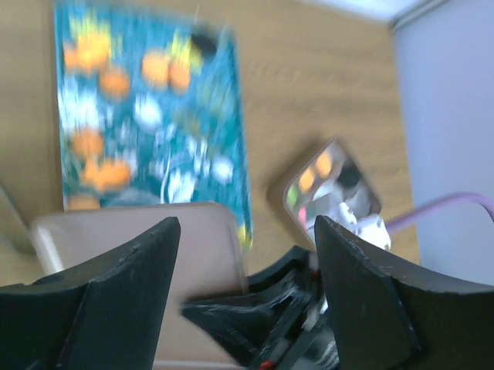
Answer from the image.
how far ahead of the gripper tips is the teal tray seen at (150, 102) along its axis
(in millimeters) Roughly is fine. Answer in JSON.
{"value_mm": 297}
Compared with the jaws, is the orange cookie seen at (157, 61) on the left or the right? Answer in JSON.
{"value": "left"}
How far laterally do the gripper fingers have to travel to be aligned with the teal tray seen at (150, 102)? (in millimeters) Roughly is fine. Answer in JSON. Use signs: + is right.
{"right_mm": -143}
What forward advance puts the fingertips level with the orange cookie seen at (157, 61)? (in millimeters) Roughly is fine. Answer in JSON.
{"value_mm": 346}
